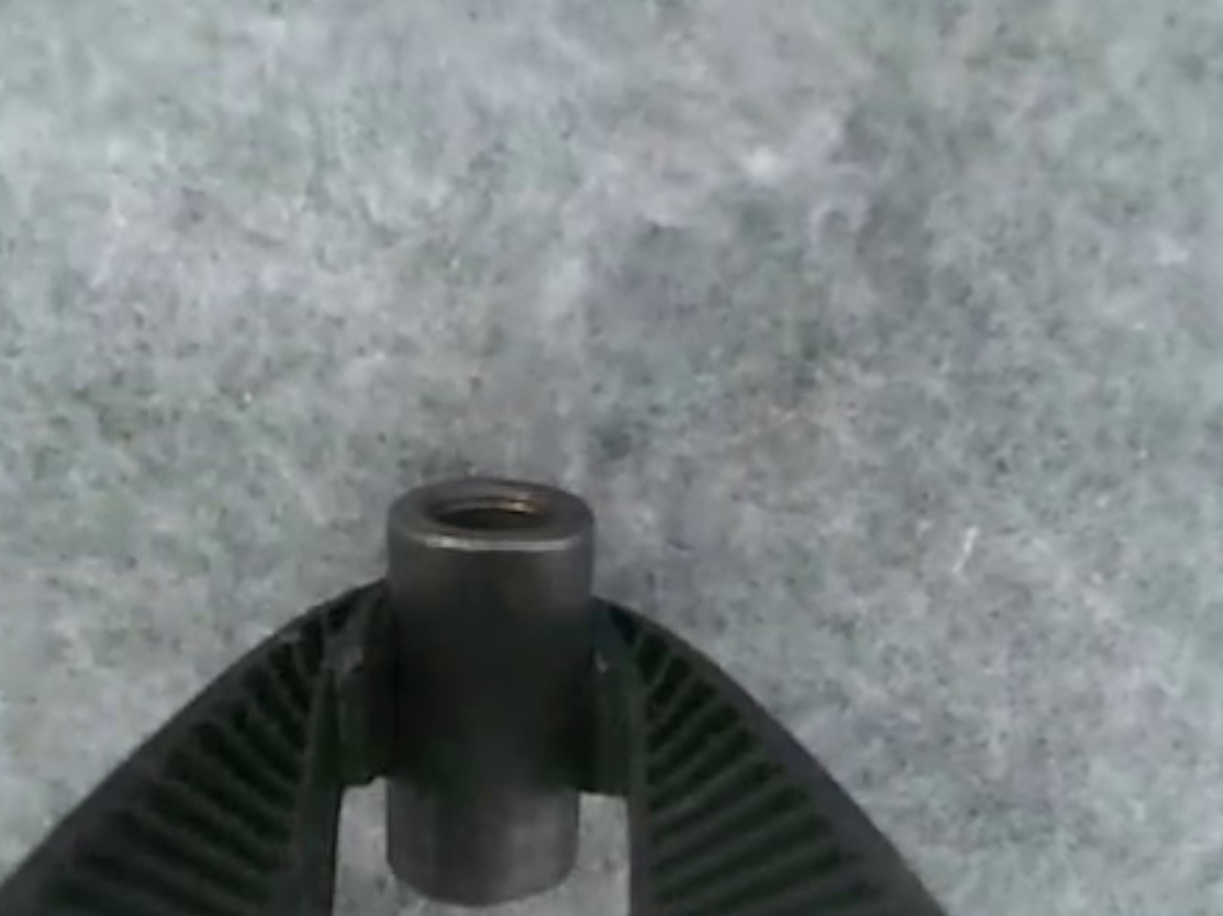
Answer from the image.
- I'd like to know the width of the dark cylindrical sleeve at (484, 680). Report lengths in centimeters.
- 1.8 centimeters
- Please report the distance between the lens and the dark cylindrical sleeve at (484, 680).
(1) 11.1 centimeters
(2) 34.9 centimeters
(3) 19.7 centimeters
- 1
- length the dark cylindrical sleeve at (484, 680) please
(1) 3.9 centimeters
(2) 7.6 centimeters
- 1
